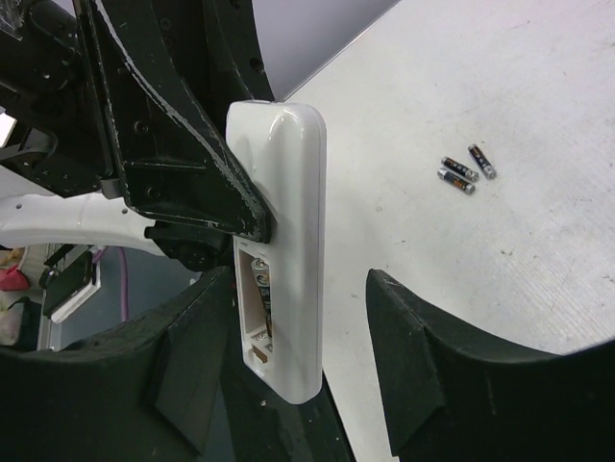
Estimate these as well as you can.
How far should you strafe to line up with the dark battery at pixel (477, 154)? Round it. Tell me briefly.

Something like 7 inches right.

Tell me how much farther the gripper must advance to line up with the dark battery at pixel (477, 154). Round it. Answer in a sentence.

I'd say 9 inches.

